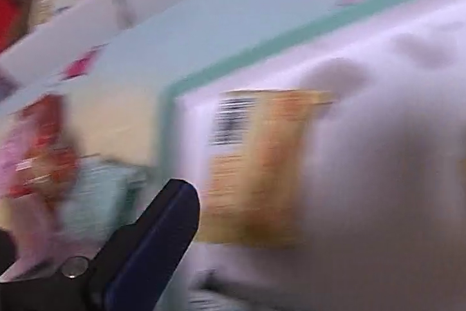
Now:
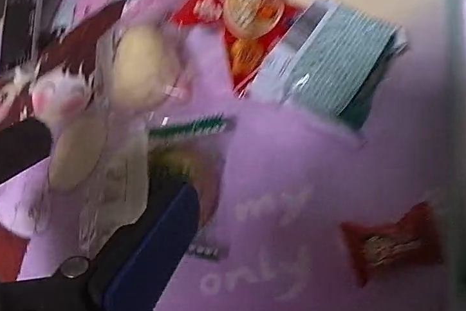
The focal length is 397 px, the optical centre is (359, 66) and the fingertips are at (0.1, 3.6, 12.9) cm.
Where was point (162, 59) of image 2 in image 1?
[14, 223]
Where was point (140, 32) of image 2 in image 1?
out of view
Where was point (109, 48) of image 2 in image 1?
out of view
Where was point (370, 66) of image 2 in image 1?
[116, 205]
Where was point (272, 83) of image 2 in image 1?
[69, 229]
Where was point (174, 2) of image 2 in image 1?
[13, 177]
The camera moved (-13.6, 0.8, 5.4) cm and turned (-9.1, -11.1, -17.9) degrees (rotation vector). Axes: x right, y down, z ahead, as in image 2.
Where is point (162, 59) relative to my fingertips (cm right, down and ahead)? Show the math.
Match in image 1: (14, 223)
Lens distortion: too large to triangulate
Estimated depth ≈ 23.0 cm
Right of the camera ≈ -12.5 cm
Down from the camera ≈ -0.4 cm
Offset = (right, down, depth) − fingertips = (-12.5, -0.4, 23.0) − (0.1, 3.6, 12.9) = (-12.6, -4.0, 10.1) cm
Between the fingers? no
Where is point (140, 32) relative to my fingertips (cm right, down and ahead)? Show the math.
Match in image 1: out of view, so can't triangulate
Estimated depth ≈ 23.2 cm
Right of the camera ≈ -14.3 cm
Down from the camera ≈ -2.2 cm
Offset = (right, down, depth) − fingertips = (-14.3, -2.2, 23.2) − (0.1, 3.6, 12.9) = (-14.4, -5.8, 10.3) cm
Between the fingers? no
